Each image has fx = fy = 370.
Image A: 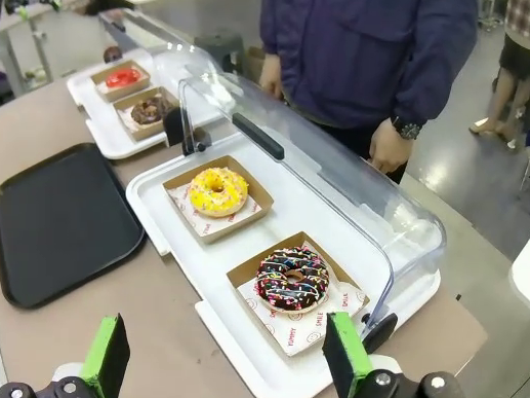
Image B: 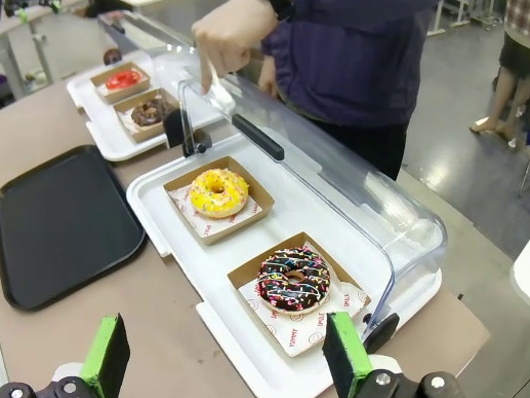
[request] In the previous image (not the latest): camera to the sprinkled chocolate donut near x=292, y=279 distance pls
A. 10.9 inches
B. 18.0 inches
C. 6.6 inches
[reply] B. 18.0 inches
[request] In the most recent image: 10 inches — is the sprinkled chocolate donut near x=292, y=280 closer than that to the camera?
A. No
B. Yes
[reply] A. No
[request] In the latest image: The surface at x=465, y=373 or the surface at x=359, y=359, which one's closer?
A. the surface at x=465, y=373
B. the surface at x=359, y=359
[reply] B. the surface at x=359, y=359
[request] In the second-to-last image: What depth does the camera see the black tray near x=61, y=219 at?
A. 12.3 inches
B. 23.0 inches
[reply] B. 23.0 inches
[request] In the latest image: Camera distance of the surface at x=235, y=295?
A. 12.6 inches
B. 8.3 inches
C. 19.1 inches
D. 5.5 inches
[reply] C. 19.1 inches
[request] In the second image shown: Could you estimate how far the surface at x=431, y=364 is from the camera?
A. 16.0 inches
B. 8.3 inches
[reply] A. 16.0 inches
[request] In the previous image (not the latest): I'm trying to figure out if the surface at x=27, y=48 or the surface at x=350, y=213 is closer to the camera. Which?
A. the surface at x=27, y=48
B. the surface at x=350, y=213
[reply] B. the surface at x=350, y=213
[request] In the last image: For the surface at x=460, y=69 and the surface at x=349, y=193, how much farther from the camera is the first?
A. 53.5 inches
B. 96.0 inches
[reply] B. 96.0 inches
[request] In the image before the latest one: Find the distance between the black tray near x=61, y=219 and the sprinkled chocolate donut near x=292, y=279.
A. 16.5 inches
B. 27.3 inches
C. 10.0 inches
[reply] A. 16.5 inches
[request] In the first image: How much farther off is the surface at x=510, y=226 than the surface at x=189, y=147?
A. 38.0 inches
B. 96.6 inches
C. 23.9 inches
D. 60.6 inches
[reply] A. 38.0 inches
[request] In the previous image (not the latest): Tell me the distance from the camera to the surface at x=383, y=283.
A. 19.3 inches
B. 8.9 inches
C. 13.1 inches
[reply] A. 19.3 inches
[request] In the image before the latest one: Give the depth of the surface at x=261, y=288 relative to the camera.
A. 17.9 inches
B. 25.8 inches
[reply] A. 17.9 inches
